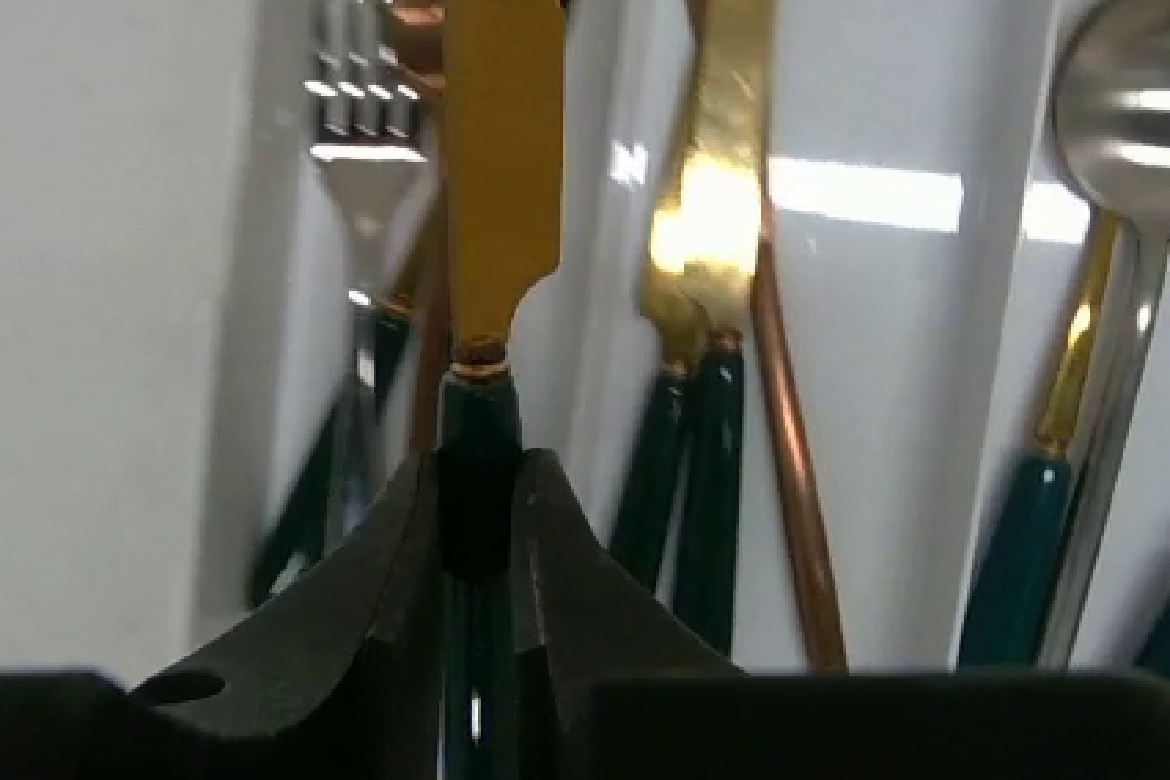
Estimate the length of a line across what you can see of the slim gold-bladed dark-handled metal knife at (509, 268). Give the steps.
True size ≈ 1.2 cm
Opposite edges: (452, 268), (551, 269)
Size in pixels = sqrt((551 - 452)^2 + (269 - 268)^2) = 99 px
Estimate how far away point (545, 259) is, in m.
0.14
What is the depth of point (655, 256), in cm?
24.4
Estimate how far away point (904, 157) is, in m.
0.23
